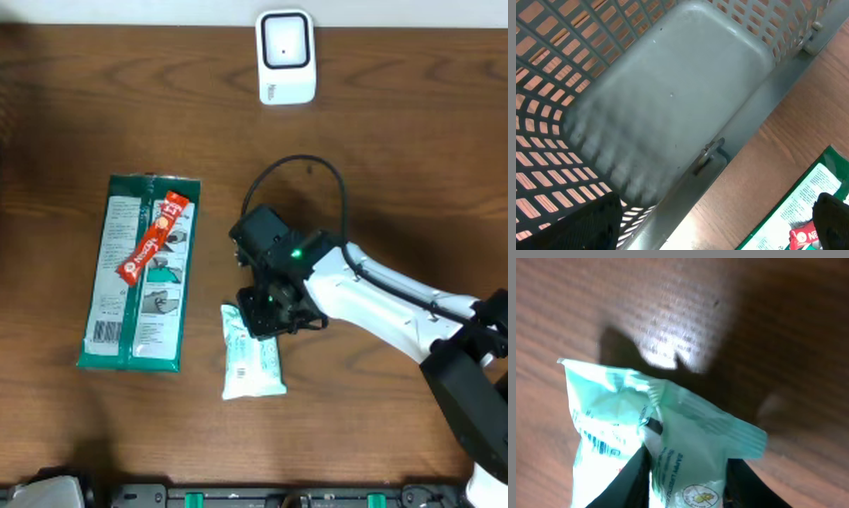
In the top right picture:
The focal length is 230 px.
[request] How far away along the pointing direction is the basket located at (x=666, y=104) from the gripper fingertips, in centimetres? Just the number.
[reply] 31.5
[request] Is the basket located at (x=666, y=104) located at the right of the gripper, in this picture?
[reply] no
